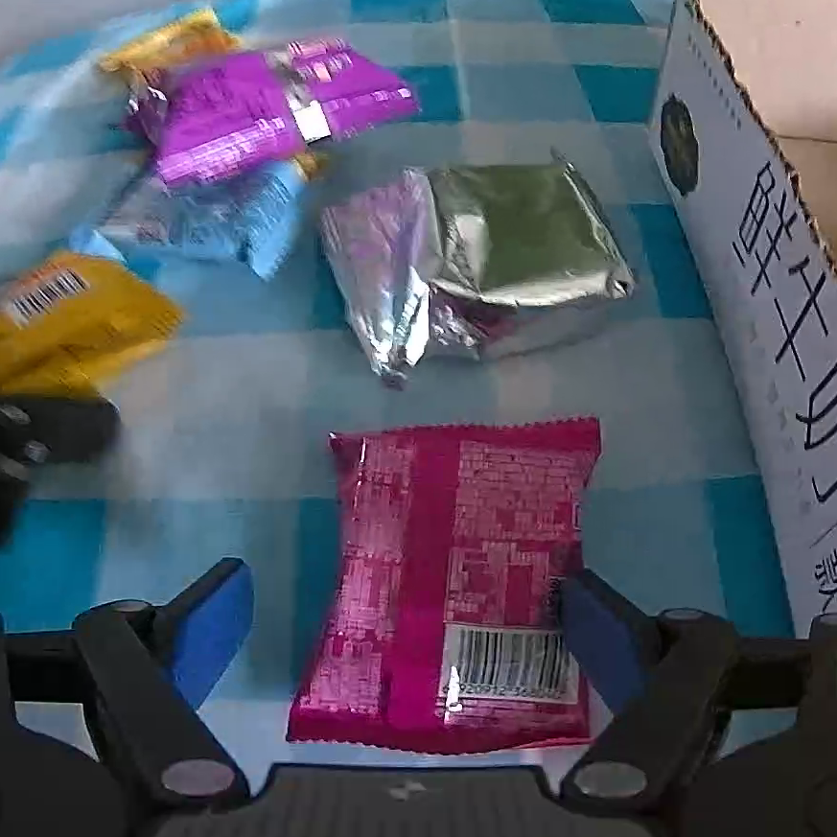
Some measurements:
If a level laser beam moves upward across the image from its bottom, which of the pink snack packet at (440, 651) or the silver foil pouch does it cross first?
the pink snack packet
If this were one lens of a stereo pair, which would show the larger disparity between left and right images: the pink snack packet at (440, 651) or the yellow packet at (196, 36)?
the pink snack packet
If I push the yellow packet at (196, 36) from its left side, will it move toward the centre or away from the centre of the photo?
toward the centre
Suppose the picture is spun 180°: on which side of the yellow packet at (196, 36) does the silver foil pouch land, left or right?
left
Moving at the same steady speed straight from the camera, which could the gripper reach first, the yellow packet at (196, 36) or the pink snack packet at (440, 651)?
the pink snack packet
